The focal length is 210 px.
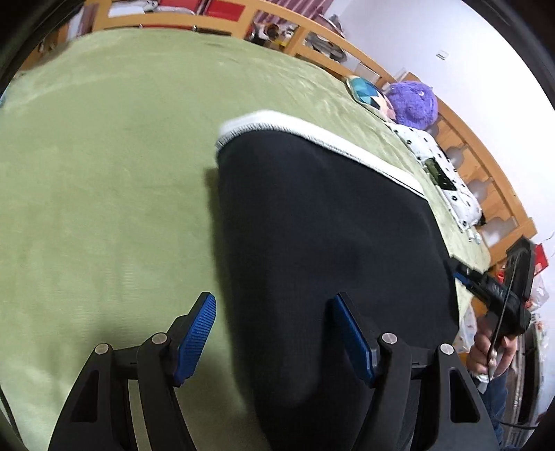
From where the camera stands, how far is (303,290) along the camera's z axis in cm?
11.8

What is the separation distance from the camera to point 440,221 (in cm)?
49.9

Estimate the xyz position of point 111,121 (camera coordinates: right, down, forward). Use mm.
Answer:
(-201, -147, 174)

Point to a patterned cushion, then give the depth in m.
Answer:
(367, 92), 0.806 m

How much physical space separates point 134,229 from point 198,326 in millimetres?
103

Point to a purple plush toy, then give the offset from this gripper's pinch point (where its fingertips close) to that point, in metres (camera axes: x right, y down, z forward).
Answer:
[413, 104], offset (0.826, -0.845, 0.737)

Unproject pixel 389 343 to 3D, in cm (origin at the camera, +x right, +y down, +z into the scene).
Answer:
(4.4, 3.9, 6.7)

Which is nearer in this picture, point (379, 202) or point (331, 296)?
point (331, 296)

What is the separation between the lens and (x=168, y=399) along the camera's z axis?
4.2 cm

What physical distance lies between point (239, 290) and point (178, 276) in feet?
0.163

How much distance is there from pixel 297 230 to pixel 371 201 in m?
0.102

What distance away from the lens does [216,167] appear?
0.207 meters

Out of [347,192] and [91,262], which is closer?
[91,262]

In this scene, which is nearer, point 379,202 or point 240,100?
point 379,202

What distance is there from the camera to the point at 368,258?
156mm

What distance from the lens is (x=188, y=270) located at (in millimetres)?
145

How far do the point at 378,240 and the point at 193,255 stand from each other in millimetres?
154

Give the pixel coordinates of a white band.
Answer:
[312, 133]

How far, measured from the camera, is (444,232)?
46.7cm

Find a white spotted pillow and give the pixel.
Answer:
(463, 201)

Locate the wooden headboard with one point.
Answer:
(492, 181)

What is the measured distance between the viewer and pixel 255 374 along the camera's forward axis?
10.1cm
